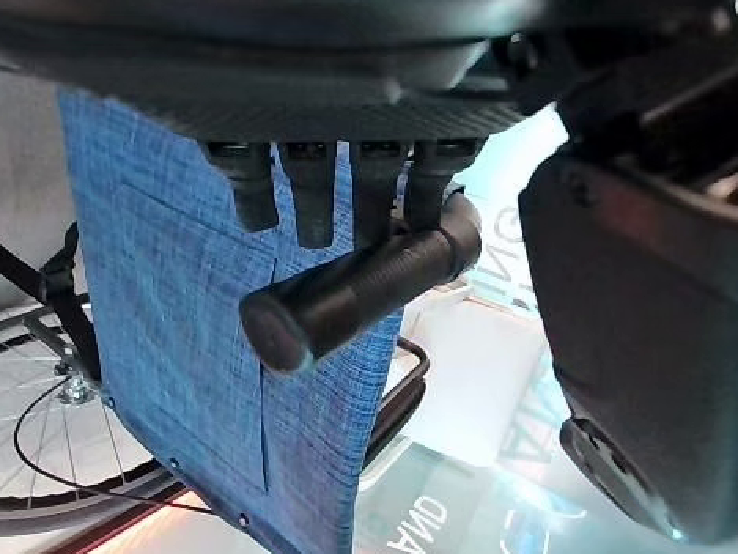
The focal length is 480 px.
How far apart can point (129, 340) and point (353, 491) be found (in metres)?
0.328

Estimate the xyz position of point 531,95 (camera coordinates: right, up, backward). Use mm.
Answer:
(22, 25, -67)

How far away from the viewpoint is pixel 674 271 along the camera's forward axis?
0.057 m

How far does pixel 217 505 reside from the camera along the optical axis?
552 mm

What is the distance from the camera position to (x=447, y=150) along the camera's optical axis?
11.6 cm

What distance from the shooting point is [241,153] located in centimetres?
11.9

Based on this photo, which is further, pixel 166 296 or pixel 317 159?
pixel 166 296

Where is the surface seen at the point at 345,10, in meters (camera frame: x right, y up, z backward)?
(-0.003, 0.028, -0.051)

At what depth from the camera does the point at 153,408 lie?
569 millimetres

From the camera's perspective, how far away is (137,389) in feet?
1.893

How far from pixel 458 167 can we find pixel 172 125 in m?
0.071

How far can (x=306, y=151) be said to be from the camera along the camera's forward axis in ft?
0.384

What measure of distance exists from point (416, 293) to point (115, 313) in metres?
0.490

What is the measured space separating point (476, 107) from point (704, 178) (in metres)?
0.033

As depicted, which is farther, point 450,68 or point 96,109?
point 96,109

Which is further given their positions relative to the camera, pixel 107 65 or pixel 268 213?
pixel 268 213

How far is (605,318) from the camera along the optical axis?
6.9cm
